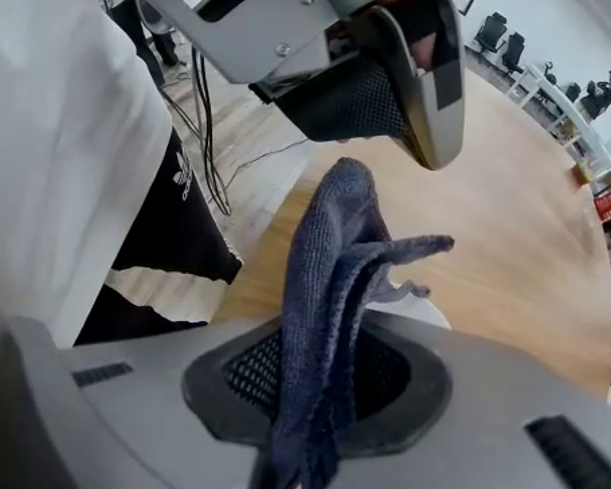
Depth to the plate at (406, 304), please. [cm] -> The plate at (406, 304) sits about 14 centimeters away.
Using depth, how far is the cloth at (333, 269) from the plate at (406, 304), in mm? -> Roughly 87 millimeters in a straight line.
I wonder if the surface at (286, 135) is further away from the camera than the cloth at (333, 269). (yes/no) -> yes
